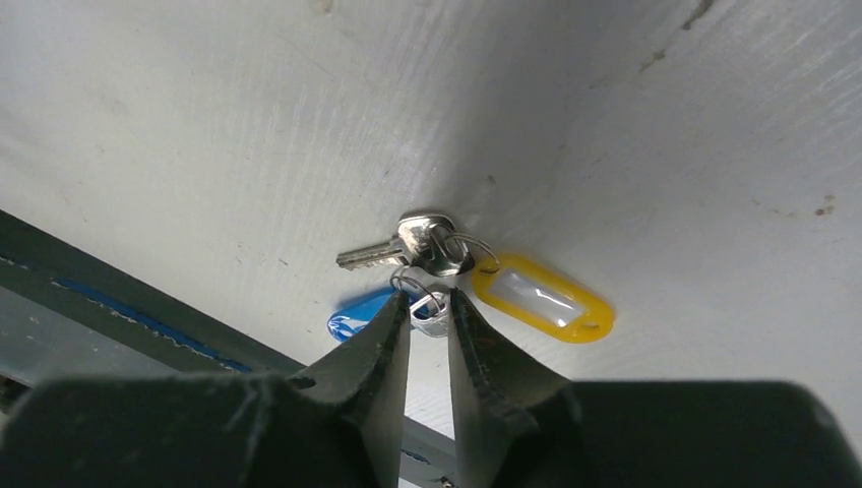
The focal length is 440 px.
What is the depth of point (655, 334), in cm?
13.7
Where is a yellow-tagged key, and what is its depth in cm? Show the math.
Pixel: (525, 290)
Opposite edges: (477, 266), (608, 332)
Span in pixels = sqrt((608 - 477)^2 + (332 - 266)^2) = 147 px
Actual span ≈ 4.8 cm
Distance = focal length * actual span / span in pixels = 440 * 4.8 / 147 = 14.4 cm
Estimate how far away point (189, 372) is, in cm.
31.7
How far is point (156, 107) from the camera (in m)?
0.129
